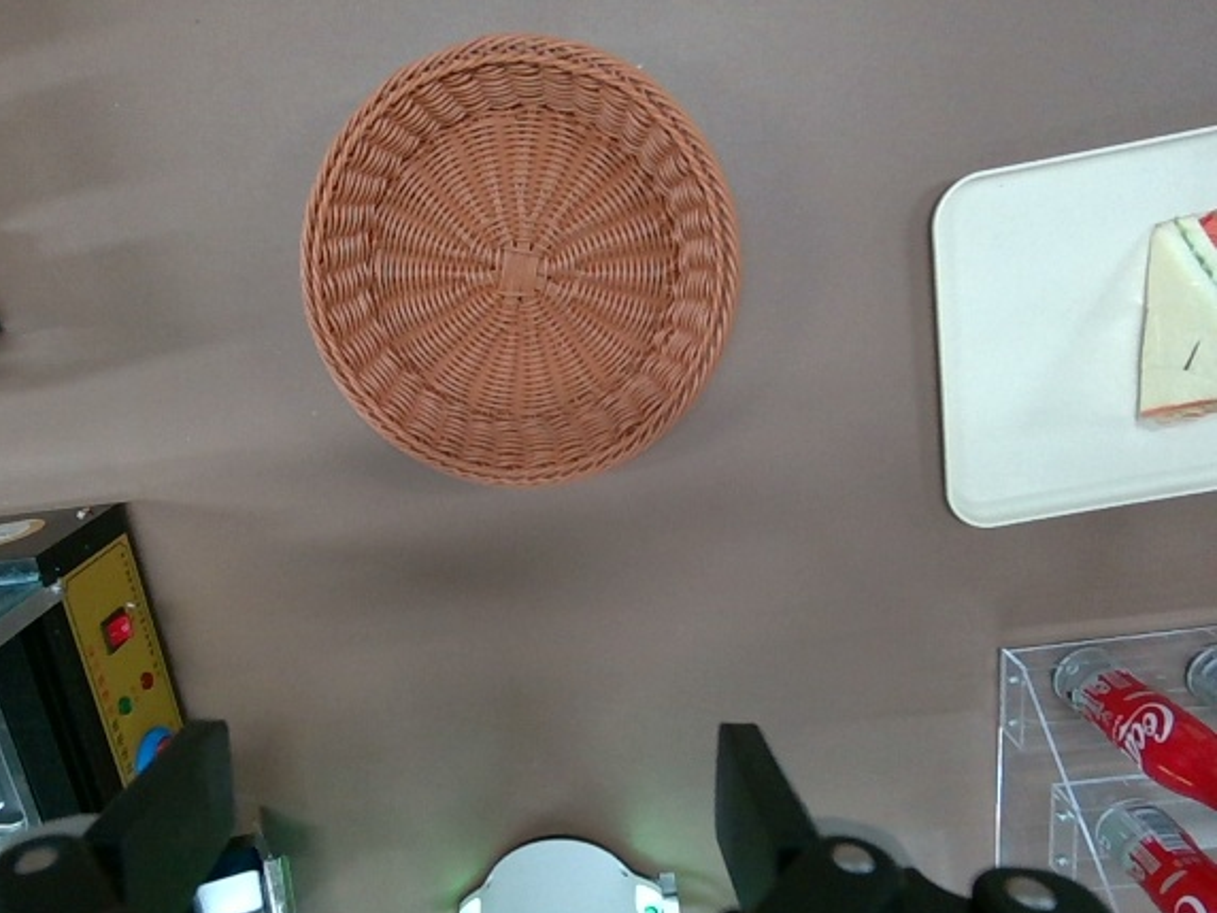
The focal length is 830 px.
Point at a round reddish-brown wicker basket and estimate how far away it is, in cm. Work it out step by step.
Position in the image: (520, 273)
Edges: (520, 37), (520, 484)
Span in the image = 484 − 37 = 447 px
Real span ≈ 28.9 cm
Distance from the camera = focal length × real span ÷ span in the image = 830 × 28.9 ÷ 447 = 53.7 cm
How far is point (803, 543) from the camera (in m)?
0.66
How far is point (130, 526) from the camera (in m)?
0.67
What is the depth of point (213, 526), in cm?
67.1
